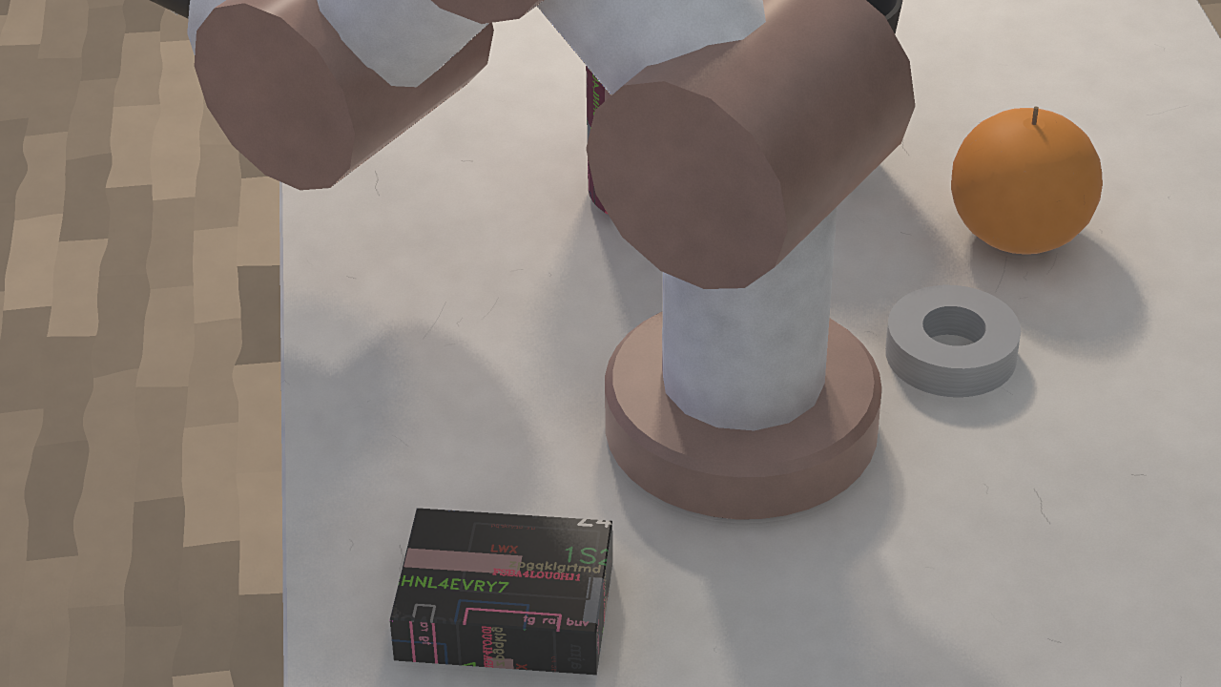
Estimate how far from the lens the box @ x=503, y=592 is. In metres, please. Leave out the unit.

0.99

quick q: point x=148, y=603 under 4.7 meters from the cam?

yes

How much distance separates the camera from point x=352, y=185 in metres? Leave out the unit.

1.28

Which would the camera see as farther away: point x=1044, y=74 or point x=632, y=397?

point x=1044, y=74

